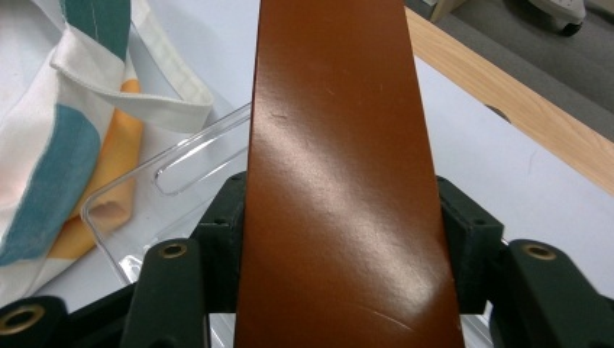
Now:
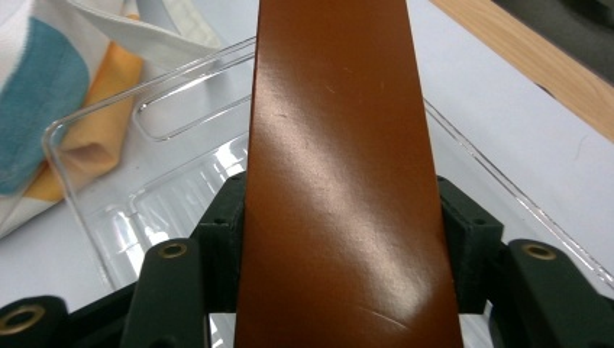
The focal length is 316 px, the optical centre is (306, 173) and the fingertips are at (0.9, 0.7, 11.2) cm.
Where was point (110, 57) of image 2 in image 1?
[116, 121]
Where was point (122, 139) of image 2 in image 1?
[133, 195]
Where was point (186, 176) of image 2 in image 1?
[195, 223]
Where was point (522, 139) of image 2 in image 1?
[481, 160]
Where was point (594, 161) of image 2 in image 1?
[543, 174]
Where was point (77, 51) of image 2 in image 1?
[91, 123]
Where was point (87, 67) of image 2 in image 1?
[99, 134]
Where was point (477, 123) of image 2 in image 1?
[442, 149]
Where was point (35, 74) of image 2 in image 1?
[60, 151]
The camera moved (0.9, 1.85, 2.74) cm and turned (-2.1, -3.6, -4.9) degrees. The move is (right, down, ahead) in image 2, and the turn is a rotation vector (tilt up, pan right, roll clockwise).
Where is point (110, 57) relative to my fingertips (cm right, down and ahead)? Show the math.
In image 1: (116, 121)
Lens distortion: small
Corrected for the turn = (116, 121) rotated by (2.1, 3.6, 4.9) degrees = (146, 96)
Shift in y = 96 - 57 = 39 px
Pixels from centre = 96 - 173 = -77 px
Depth = (focal length * move down - pixels from centre * move ahead) / shift = (316 * 1.85 - (-77) * 2.74) / 39 = (584.6 - (-210.98)) / 39 = 795.58 / 39 = 20.4 cm
Right of the camera ≈ -12.8 cm
Down from the camera ≈ -7.6 cm
Offset = (right, down, depth) - fingertips = (-12.8, -7.6, 20.4) - (0.9, 0.7, 11.2) = (-13.7, -8.3, 9.2) cm
Is that point where the fingertips would close? no
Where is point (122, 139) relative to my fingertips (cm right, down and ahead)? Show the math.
In image 1: (133, 195)
Lens distortion: small
Corrected for the turn = (133, 195) rotated by (2.1, 3.6, 4.9) degrees = (157, 169)
Shift in x = 157 - 122 = 35 px
Pixels from centre = 157 - 306 = -149 px
Depth = (focal length * move right - pixels from centre * move ahead) / shift = (316 * 0.9 - (-149) * 2.74) / 35 = (284.4 - (-408.26)) / 35 = 692.66 / 35 = 19.8 cm
Right of the camera = (x - centre x) * depth / focal length = (122 - 306) * 19.8 / 316 = -11.5 cm
Down from the camera = (y - centre y) * depth / focal length = (139 - 173) * 19.8 / 316 = -2.1 cm
Offset = (right, down, depth) - fingertips = (-11.5, -2.1, 19.8) - (0.9, 0.7, 11.2) = (-12.4, -2.8, 8.6) cm
Is that point where the fingertips would close? no
